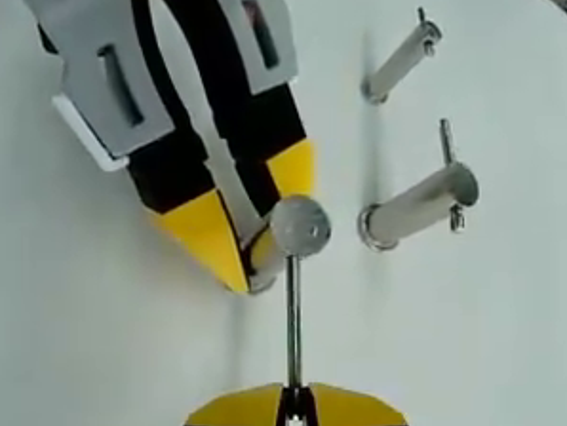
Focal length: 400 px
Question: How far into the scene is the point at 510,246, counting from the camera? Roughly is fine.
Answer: 24 cm.

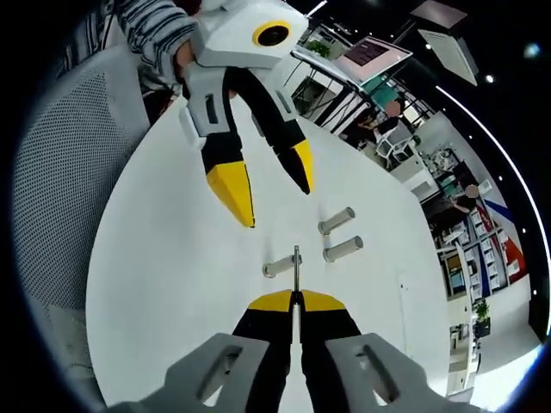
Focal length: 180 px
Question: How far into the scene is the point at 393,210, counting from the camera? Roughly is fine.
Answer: 54 cm.

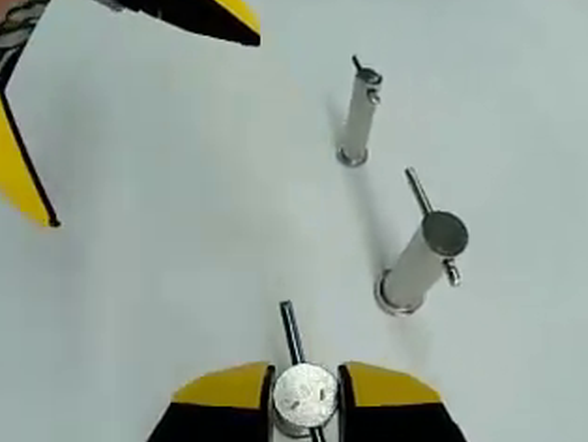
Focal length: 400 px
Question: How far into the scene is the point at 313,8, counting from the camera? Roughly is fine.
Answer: 33 cm.

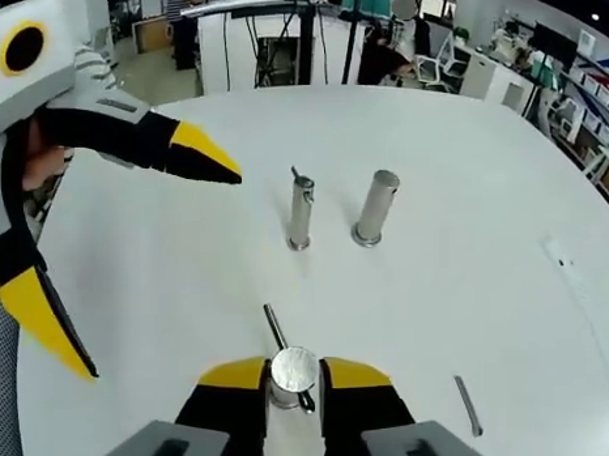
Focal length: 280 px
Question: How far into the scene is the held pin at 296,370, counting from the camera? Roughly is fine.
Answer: 10 cm.

